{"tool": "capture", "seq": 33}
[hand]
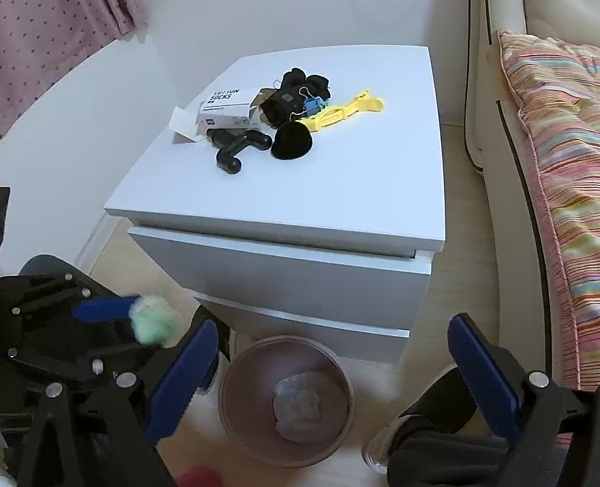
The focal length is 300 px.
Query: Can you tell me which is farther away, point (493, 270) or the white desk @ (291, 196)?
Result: point (493, 270)
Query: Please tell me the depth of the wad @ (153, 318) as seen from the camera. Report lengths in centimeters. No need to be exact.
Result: about 18 cm
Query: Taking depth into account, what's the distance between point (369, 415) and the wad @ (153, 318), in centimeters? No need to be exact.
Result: about 50 cm
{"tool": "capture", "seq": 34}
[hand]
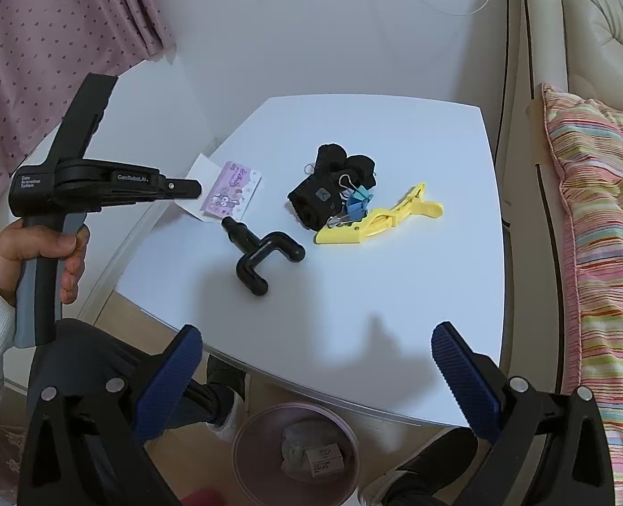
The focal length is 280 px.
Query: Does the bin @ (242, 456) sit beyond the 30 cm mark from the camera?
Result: yes
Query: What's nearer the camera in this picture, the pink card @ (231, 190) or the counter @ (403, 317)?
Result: the counter
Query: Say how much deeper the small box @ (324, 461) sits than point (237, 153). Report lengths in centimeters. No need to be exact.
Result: about 10 cm
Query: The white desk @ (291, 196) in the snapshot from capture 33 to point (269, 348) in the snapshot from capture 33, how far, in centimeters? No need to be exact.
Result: about 31 cm
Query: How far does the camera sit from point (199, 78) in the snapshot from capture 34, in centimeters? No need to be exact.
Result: about 100 cm
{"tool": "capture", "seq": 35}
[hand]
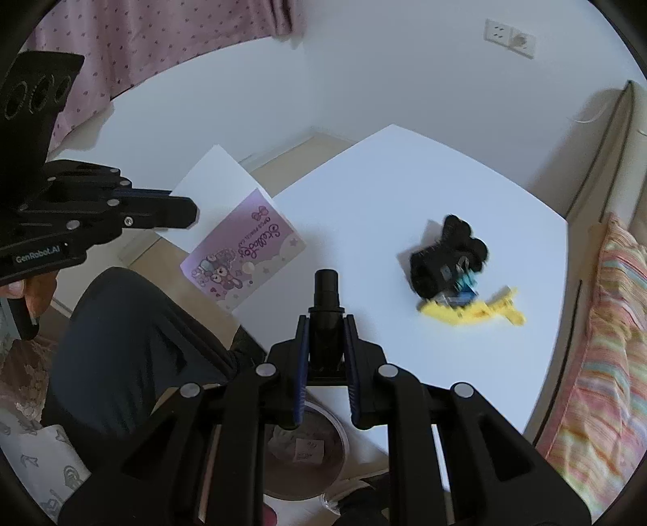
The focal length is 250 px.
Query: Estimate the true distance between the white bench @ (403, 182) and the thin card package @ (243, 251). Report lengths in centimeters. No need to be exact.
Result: about 23 cm
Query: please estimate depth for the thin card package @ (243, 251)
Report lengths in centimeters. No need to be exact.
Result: about 12 cm
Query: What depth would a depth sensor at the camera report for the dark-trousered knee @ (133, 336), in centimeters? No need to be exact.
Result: about 21 cm
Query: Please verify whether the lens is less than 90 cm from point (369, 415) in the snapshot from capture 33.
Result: yes
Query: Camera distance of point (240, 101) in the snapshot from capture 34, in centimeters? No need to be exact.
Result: about 106 cm
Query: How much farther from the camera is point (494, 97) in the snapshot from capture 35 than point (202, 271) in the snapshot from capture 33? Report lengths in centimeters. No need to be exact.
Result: 19 cm
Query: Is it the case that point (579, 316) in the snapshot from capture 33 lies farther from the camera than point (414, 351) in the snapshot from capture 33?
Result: no
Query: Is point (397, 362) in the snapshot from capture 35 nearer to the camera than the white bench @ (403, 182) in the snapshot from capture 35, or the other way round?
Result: point (397, 362) in the snapshot from capture 35
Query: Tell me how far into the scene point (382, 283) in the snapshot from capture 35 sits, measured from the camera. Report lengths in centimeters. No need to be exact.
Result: about 21 cm
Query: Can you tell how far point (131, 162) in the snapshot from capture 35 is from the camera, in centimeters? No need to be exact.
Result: about 68 cm
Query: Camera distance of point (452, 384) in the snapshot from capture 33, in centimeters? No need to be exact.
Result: about 47 cm
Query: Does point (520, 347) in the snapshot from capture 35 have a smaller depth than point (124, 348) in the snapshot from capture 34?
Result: yes
